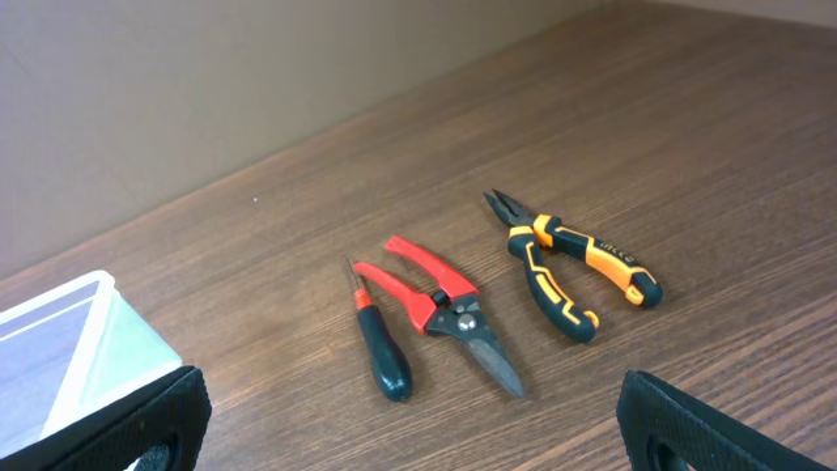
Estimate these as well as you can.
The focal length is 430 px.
The side of the gripper that the small black-handled screwdriver is on is the left.
Ignoring sideways offset, the small black-handled screwdriver is ahead of the fingertips along the tool axis by 14.8 centimetres.
